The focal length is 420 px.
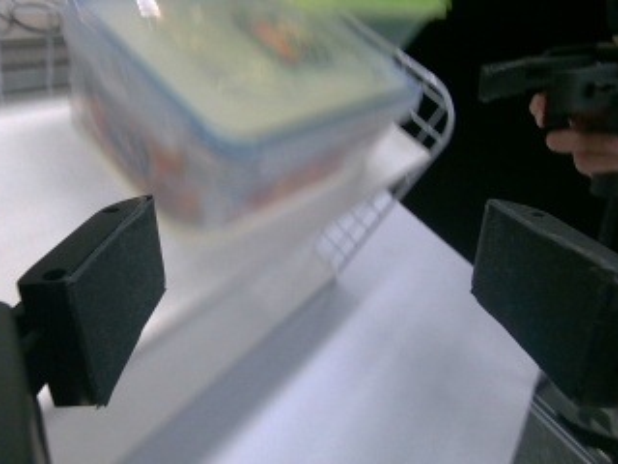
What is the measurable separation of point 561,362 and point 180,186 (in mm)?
151

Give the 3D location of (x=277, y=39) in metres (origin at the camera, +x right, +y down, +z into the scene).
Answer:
(-0.018, -0.109, 0.236)

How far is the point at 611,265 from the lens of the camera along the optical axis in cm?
7.5

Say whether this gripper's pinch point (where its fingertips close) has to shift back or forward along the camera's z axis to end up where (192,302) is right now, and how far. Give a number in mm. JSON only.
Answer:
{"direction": "forward", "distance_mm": 70}

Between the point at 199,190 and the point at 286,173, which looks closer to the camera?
the point at 199,190

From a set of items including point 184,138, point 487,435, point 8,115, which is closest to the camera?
point 184,138

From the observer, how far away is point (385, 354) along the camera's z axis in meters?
0.475

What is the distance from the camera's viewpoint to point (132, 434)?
0.302 m

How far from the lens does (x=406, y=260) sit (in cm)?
60.7

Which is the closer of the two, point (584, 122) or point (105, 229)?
point (105, 229)

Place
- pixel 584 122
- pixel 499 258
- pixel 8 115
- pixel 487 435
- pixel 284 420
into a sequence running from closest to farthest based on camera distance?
1. pixel 499 258
2. pixel 8 115
3. pixel 584 122
4. pixel 284 420
5. pixel 487 435

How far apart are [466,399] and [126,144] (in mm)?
456

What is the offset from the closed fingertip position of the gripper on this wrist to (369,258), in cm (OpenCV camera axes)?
(7.6, 2.9, 46.1)

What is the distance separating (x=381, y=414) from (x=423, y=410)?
0.055m

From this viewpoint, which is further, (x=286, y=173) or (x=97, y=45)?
(x=286, y=173)

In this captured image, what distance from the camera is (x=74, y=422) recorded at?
29.0 cm

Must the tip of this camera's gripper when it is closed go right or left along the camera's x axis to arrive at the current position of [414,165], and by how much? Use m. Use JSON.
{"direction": "right", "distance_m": 0.084}

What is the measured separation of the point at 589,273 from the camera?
76 millimetres

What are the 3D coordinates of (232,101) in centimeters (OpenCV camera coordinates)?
(-3.3, -5.5, 17.6)

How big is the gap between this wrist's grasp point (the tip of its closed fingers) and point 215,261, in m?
0.104

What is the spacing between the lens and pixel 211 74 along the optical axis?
0.182 meters

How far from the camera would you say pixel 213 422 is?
0.347 m

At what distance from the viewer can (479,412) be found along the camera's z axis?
47.8cm

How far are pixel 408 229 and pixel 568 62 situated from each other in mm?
377

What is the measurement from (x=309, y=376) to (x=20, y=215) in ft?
1.016

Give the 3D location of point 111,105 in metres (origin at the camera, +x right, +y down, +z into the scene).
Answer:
(-0.091, -0.058, 0.188)

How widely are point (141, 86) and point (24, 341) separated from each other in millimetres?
129
